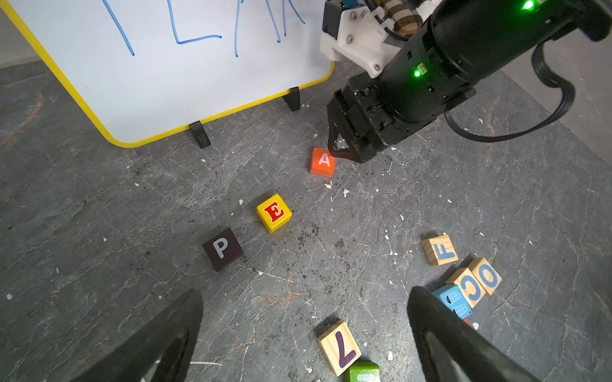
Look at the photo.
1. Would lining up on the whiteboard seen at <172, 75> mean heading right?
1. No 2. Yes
1. No
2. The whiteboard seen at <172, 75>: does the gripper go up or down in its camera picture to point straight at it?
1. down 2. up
2. up
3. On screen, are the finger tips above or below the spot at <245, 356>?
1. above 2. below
1. above
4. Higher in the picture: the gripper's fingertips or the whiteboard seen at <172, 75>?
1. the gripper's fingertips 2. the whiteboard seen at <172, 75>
2. the whiteboard seen at <172, 75>
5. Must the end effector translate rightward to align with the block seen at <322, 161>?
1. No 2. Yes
2. Yes
